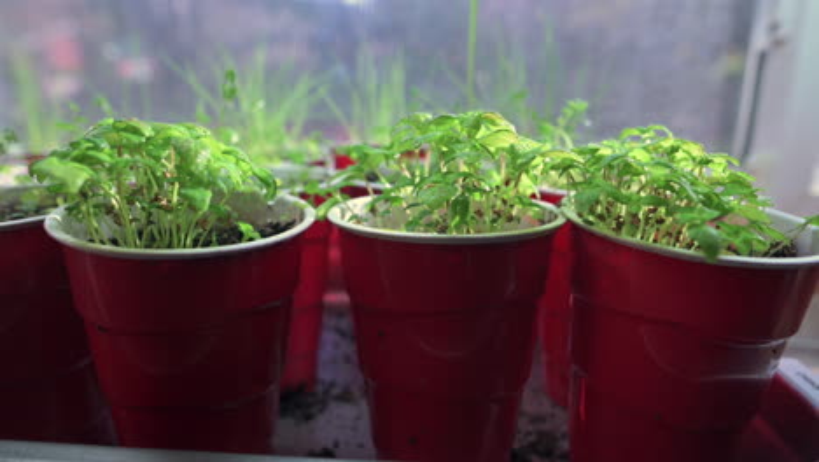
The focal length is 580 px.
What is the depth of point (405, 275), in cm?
21.7
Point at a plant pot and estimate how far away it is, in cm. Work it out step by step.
Position in the image: (189, 333)
Edge pixels: (63, 214), (270, 448)
Size in pixels = sqrt((270 - 63)^2 + (448 - 214)^2) = 312 px
Real size ≈ 11.5 cm
Distance from the camera = focal length * real size / size in pixels = 580 * 11.5 / 312 = 21.4 cm
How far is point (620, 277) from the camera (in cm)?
21.0
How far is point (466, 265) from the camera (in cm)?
21.2
